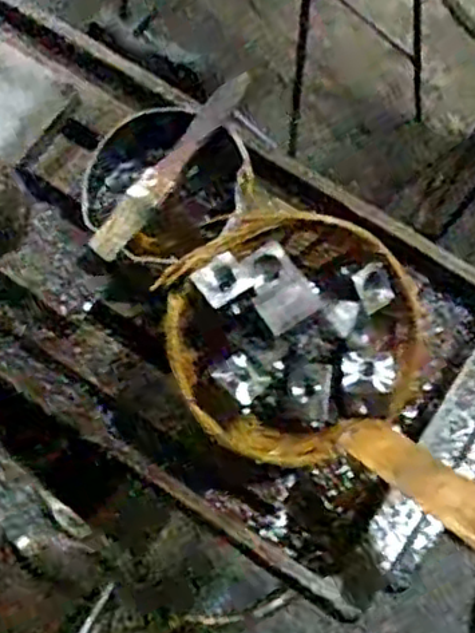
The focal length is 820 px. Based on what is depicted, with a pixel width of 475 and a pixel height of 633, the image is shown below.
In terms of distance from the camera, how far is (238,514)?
50.4 centimetres

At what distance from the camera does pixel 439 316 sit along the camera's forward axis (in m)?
0.577

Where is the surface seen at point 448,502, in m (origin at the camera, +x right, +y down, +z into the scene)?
(0.103, 0.091, 0.401)

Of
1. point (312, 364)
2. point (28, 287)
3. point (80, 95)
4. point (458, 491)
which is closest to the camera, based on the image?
point (458, 491)

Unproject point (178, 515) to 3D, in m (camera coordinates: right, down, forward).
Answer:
(-0.036, 0.123, 0.502)

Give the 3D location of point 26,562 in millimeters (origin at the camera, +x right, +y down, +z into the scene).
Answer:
(-119, 139, 453)

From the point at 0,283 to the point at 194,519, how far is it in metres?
0.197

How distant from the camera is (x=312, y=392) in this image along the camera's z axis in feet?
1.487

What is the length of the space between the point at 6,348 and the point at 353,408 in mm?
230

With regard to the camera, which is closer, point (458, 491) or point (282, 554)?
point (458, 491)

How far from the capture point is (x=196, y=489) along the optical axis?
20.24 inches

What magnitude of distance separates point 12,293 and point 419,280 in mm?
277

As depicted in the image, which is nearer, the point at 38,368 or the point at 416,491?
the point at 416,491

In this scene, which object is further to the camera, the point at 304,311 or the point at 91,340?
the point at 91,340

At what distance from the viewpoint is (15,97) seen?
56.3cm

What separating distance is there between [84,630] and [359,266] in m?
0.254

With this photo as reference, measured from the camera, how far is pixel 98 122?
0.604m

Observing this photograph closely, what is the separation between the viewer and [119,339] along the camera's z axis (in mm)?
535

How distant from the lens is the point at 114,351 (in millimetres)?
532

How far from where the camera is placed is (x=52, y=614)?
0.438 m

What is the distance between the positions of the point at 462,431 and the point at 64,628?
0.268 m

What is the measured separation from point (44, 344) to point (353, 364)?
0.204m

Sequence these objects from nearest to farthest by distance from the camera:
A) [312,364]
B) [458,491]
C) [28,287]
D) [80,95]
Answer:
[458,491]
[312,364]
[28,287]
[80,95]
